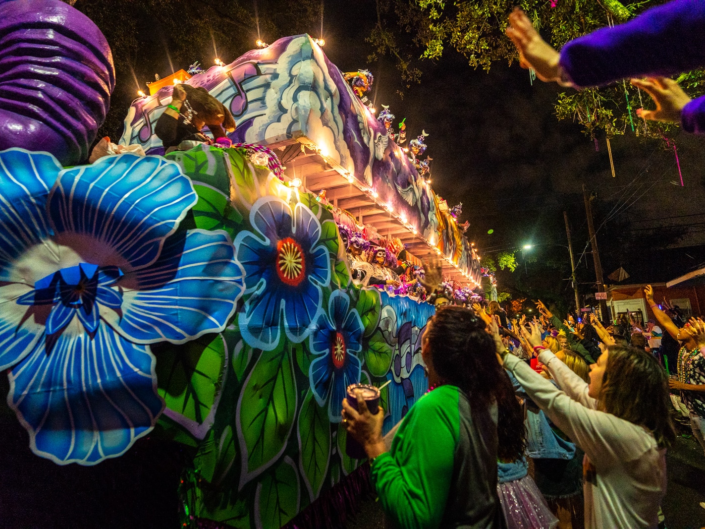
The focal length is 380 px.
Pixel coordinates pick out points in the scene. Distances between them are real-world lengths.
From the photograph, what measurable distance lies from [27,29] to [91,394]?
168cm

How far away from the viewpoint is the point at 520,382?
226 centimetres

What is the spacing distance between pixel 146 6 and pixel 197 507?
9.99 metres

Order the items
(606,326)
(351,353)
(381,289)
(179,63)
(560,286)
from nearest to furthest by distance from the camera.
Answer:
(351,353), (381,289), (179,63), (606,326), (560,286)

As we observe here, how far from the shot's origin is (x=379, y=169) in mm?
5529

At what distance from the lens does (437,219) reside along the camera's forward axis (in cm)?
890

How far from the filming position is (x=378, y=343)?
11.5ft

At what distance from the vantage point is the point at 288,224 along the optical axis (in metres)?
2.42

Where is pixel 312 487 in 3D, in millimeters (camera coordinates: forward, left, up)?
(2307, 242, -1353)

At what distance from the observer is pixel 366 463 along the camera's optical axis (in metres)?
3.16

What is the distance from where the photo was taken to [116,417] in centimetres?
148

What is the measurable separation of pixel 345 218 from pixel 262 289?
9.33 ft

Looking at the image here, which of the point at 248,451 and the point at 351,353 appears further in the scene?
the point at 351,353

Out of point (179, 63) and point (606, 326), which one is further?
point (606, 326)

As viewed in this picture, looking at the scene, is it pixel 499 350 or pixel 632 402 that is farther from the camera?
pixel 499 350

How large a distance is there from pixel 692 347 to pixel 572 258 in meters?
22.5

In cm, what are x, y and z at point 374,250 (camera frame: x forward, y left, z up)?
(511, -30, 19)

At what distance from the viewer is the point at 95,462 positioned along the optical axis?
1.41 metres

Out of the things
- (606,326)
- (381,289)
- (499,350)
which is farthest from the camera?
(606,326)

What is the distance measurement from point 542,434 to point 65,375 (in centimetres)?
355

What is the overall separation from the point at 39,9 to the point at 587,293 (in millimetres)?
40355

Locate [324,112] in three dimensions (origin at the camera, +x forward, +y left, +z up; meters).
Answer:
(3.82, 0.28, 1.53)

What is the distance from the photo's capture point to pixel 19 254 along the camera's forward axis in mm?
1485
